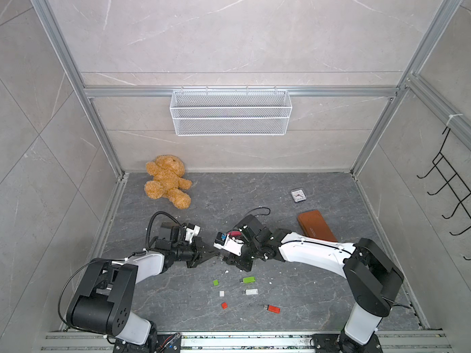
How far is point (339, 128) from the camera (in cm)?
108.3
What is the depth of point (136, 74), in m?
0.898
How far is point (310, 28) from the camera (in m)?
0.786
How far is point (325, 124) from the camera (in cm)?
106.4
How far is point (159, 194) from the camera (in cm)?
98.3
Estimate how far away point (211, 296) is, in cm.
84.8
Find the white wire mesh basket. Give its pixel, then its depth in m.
(189, 117), 0.954 m
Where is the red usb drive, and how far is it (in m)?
(274, 309), 0.821 m
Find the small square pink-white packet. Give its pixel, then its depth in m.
(298, 195), 1.112 m
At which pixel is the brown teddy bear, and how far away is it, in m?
(167, 171), 1.113 m
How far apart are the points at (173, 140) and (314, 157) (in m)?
0.679
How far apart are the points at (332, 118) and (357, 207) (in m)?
0.407
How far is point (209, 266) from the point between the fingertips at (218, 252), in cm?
9.2
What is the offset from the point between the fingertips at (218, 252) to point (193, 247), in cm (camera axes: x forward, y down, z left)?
-5.9, -3.1, 7.9
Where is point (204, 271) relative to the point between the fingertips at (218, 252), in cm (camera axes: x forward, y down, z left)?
3.8, 8.1, 5.2
